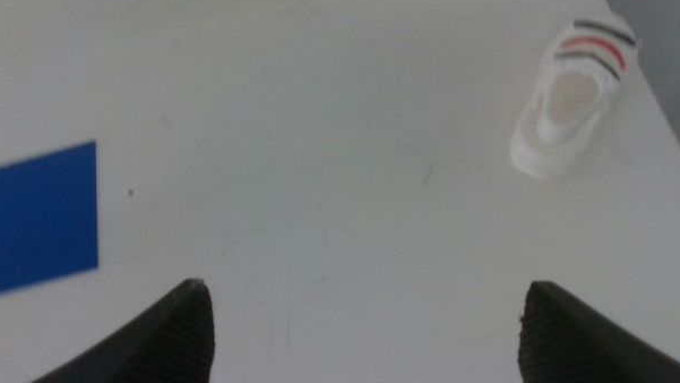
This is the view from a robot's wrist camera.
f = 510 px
how far is the white shoe at x=571, y=100 away from the gripper tips
Answer in m. Number only.
0.235
